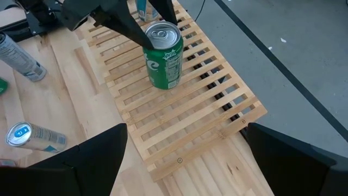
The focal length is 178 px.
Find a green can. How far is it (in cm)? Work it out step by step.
Position in the image: (162, 54)
Edge pixels: (143, 54), (183, 56)
Apparent size = √((183 − 143)² + (56 − 54)²) = 40 px
Physical size ≈ 6.2 cm
Distance = focal length × physical size / apparent size = 178 × 6.2 / 40 = 27.6 cm
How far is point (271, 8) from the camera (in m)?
1.83
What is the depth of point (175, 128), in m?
0.33
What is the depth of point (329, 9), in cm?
182.5
